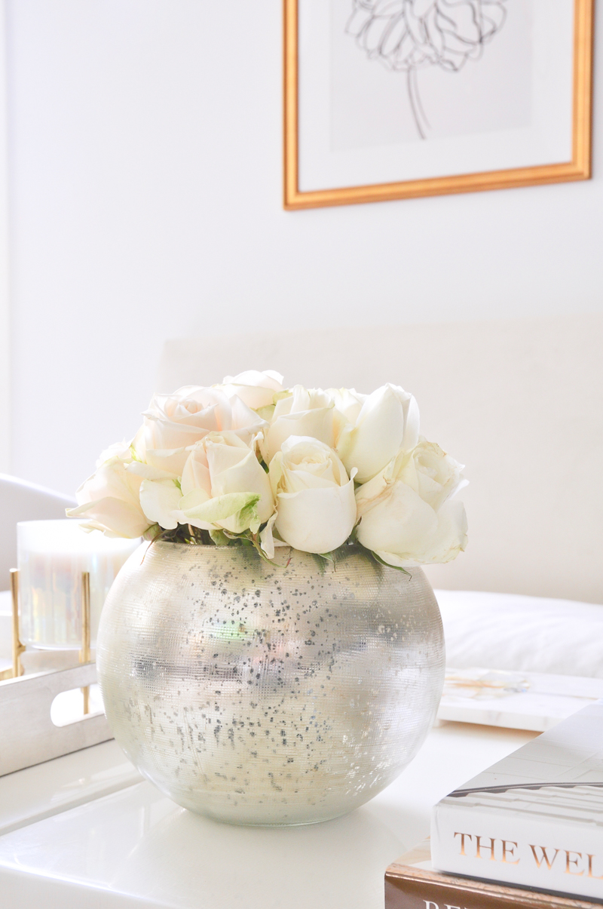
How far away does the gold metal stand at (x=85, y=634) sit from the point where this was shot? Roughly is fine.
91 cm
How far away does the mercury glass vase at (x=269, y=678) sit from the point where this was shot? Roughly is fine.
67 cm
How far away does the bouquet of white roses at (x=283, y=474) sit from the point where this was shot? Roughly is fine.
68 cm
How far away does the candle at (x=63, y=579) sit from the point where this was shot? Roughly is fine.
92 cm
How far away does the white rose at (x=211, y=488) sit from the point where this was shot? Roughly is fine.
68 cm
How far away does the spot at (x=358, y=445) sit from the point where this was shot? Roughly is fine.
70 cm
